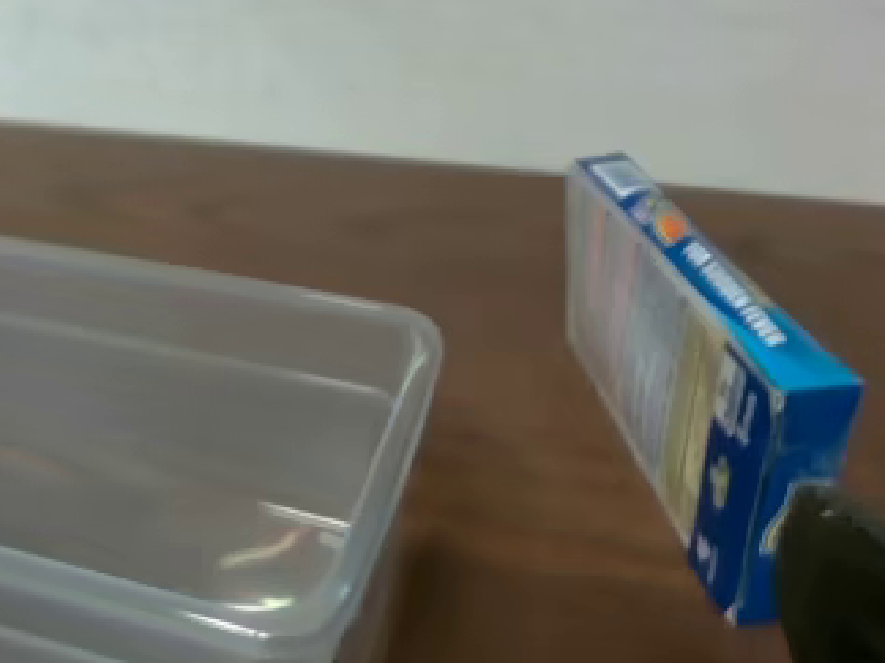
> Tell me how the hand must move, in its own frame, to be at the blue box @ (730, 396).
Right 122 mm, down 91 mm, forward 157 mm.
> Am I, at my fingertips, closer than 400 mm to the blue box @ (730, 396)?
Yes.
